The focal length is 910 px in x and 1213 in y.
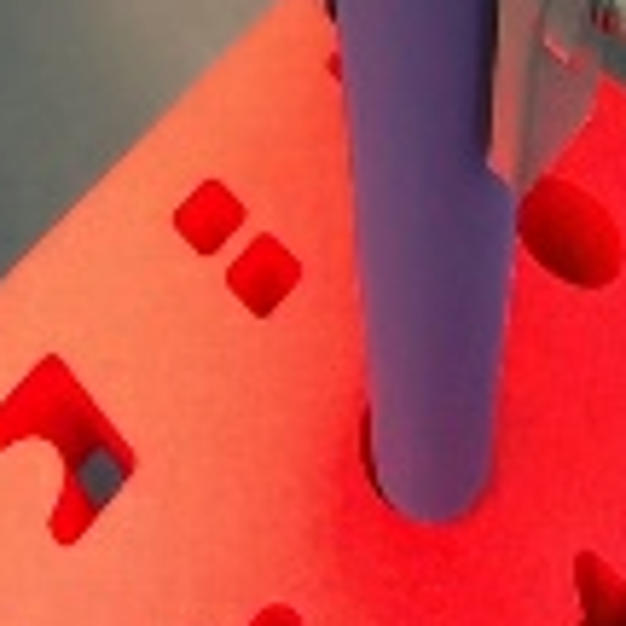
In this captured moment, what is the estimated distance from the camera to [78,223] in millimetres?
290

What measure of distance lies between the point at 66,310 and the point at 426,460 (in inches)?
4.81

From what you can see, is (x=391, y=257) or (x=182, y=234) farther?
(x=182, y=234)

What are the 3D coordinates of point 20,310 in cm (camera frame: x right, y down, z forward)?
(-8.7, -0.1, 28.0)

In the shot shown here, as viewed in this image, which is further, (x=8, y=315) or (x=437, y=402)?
(x=8, y=315)

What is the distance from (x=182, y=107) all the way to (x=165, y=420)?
0.284 ft

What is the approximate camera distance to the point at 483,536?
0.240 m

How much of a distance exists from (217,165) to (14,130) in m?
0.123

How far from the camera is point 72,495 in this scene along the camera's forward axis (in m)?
0.263

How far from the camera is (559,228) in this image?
0.972ft

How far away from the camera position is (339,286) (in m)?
0.273

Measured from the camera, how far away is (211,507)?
25.0 centimetres

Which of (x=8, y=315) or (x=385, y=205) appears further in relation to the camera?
(x=8, y=315)

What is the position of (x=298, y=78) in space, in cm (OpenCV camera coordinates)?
(-0.5, -6.0, 30.6)

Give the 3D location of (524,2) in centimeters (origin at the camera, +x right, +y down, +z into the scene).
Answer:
(2.7, -3.0, 11.1)

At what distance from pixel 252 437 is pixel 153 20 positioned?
19.1 cm

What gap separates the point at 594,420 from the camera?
24.8cm

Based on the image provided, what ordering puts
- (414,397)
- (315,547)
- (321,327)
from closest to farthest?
(414,397)
(315,547)
(321,327)

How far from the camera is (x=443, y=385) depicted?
0.615 ft

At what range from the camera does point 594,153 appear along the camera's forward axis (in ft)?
0.930

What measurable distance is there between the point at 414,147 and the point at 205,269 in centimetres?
14.9

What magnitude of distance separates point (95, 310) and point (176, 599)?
0.240ft

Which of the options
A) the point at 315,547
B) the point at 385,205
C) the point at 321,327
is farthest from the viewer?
the point at 321,327
